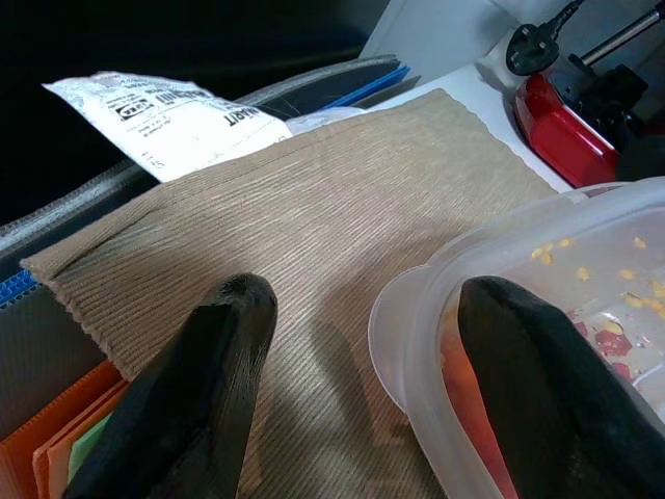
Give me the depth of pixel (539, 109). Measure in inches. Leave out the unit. 15.7
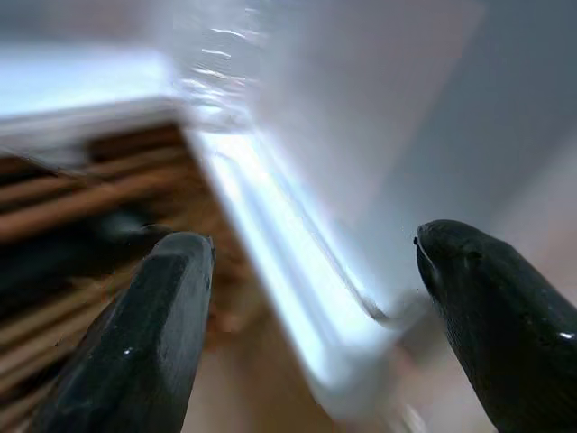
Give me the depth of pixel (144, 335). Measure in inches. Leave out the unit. 2.3
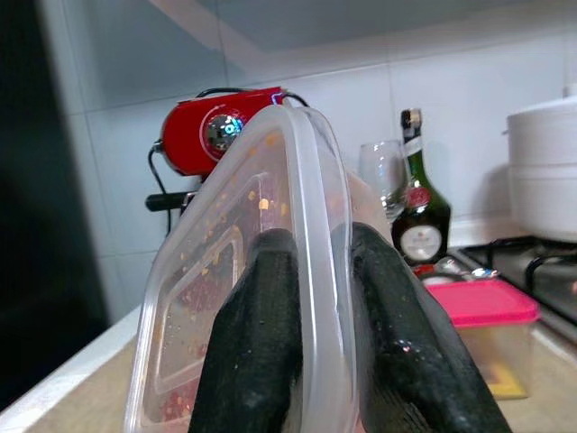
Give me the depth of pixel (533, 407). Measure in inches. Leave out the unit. 9.4
